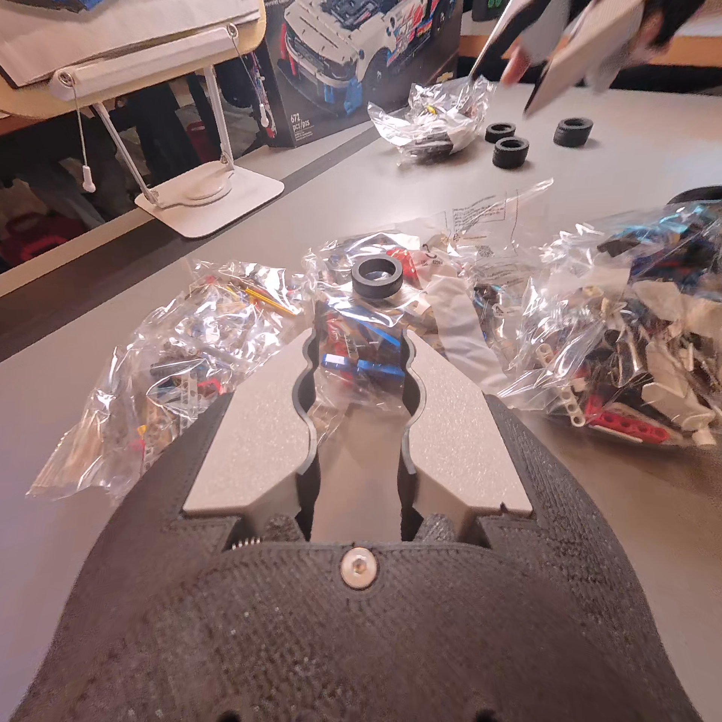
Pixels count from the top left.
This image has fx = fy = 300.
the surface at (x=657, y=162) depth estimate:
0.376 meters
estimated depth of the surface at (x=328, y=110):
0.541 meters
the surface at (x=297, y=116) depth:
0.523 meters
the surface at (x=718, y=616) depth estimate:
0.144 meters
distance from the surface at (x=297, y=116) to the surface at (x=657, y=162):
0.529 meters
more distant of the surface at (x=191, y=286) / the surface at (x=313, y=59):
the surface at (x=313, y=59)
